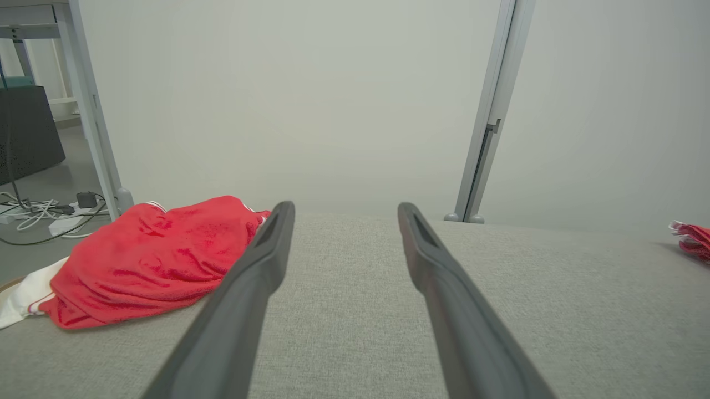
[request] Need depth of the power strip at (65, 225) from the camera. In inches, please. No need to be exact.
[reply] 40 inches
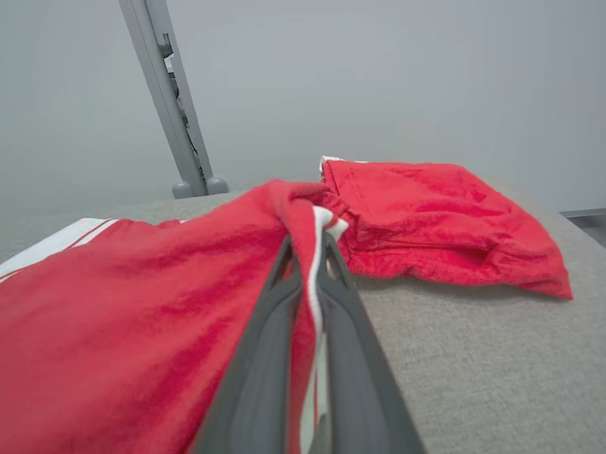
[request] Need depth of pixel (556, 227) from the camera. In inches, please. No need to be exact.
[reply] 10 inches
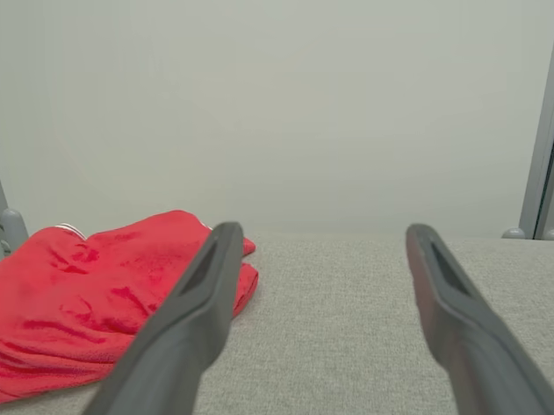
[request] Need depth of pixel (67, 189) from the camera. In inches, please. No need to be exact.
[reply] 34 inches
